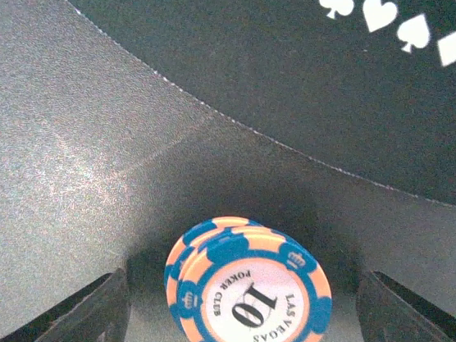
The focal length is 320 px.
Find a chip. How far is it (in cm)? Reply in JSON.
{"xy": [255, 302], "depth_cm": 8.3}
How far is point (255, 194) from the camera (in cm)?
9.4
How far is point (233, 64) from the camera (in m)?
0.085
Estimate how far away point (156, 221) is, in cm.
9.6
